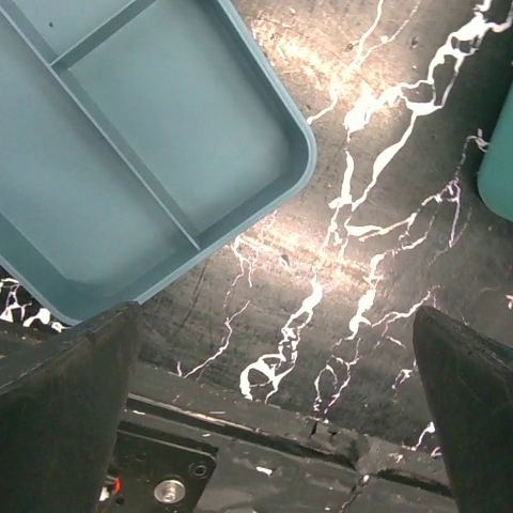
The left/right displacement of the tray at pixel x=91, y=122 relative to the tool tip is 9.1 cm to the left.
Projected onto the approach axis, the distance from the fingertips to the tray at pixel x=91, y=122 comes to 11.4 cm.
